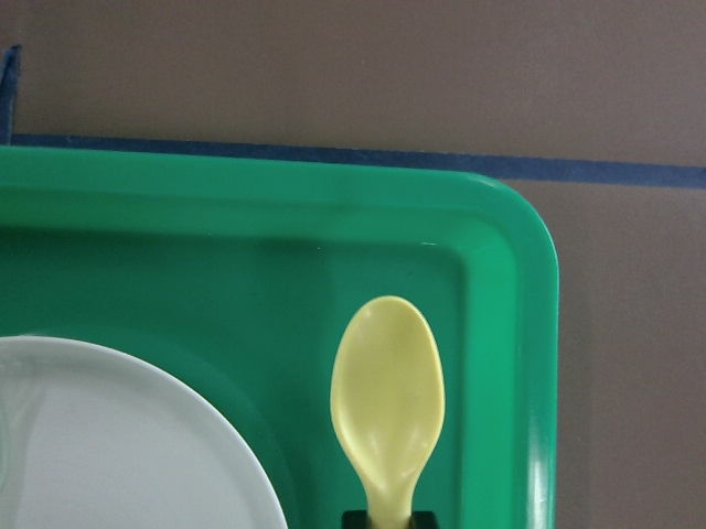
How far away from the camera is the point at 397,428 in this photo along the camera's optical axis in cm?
14.9

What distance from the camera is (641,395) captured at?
0.705 feet

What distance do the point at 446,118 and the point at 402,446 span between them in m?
0.133

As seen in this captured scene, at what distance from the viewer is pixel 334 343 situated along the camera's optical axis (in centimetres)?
20.4

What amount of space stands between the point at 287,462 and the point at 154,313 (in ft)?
0.255

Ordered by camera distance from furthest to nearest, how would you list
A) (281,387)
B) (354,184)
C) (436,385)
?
(281,387), (354,184), (436,385)

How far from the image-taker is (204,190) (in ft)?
0.567

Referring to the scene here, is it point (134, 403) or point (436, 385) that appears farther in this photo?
point (134, 403)

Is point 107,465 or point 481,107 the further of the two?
point 481,107

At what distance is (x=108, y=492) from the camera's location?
0.190 m

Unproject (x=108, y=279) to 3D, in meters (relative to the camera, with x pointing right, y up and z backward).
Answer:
(-0.094, -0.005, -0.198)

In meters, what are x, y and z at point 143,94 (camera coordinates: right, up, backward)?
(-0.083, 0.069, -0.203)

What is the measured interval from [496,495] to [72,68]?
0.758 feet

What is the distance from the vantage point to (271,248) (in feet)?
0.668

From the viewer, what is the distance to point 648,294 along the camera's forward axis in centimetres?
21.7

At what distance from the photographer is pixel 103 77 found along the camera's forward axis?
0.202 metres

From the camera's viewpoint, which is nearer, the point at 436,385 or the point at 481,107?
the point at 436,385

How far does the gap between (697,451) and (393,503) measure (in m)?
0.155

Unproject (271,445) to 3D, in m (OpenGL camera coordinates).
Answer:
(-0.032, -0.070, -0.201)

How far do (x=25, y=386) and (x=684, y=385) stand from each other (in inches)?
10.34

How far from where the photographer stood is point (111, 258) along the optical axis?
198mm

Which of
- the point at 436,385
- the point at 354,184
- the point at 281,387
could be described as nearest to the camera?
the point at 436,385

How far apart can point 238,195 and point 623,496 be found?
7.75 inches
